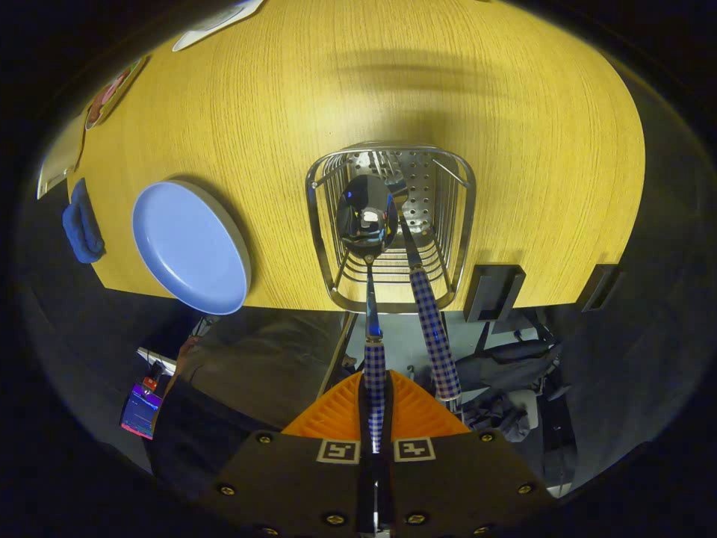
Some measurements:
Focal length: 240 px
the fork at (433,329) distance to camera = 129 millimetres.
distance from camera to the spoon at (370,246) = 160 millimetres.
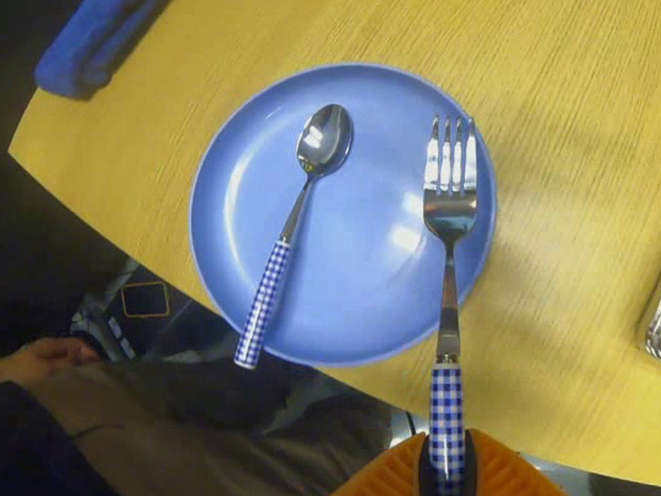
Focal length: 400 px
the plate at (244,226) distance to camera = 291 millimetres.
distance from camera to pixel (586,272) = 216 millimetres.
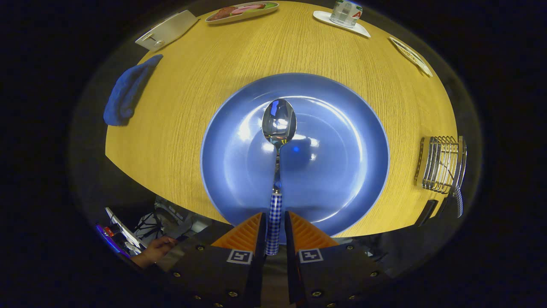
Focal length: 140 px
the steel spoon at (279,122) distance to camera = 137 millimetres.
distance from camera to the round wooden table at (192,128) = 165 millimetres.
